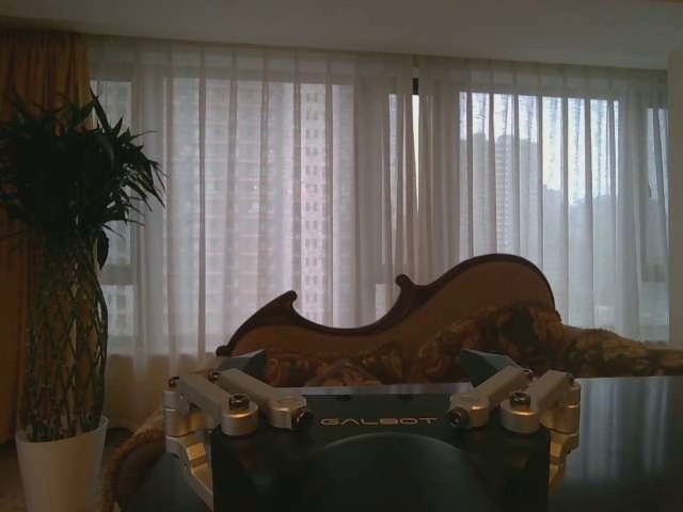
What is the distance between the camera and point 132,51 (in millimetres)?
2527

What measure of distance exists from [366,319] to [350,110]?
1.342 m

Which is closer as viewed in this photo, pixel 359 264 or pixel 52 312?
pixel 52 312

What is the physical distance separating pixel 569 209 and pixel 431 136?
1.093 m

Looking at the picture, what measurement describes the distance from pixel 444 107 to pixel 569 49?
0.769 meters

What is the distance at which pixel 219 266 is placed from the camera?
258.3 cm

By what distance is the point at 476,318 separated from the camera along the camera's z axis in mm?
1911

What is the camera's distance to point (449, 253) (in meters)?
2.788

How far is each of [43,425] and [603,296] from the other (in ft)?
10.835

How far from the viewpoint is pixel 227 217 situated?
8.500ft

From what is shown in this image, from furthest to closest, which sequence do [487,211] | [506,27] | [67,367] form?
1. [487,211]
2. [506,27]
3. [67,367]

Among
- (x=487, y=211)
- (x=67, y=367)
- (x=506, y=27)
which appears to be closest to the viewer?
(x=67, y=367)

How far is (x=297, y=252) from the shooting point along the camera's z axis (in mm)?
2645

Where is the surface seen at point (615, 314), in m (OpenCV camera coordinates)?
(1.917, 0.374, 2.922)

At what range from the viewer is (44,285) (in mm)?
1714

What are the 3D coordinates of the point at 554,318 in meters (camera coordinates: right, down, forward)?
(0.963, 0.261, 1.895)

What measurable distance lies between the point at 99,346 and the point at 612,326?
3107 mm

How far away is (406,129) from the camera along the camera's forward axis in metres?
2.749

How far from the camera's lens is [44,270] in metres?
1.728

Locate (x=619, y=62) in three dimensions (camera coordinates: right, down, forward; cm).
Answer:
(172.9, -123.8, 259.1)

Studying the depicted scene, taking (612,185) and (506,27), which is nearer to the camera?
(506,27)

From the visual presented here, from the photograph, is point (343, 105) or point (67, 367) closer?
point (67, 367)

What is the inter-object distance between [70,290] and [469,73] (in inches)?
104.48
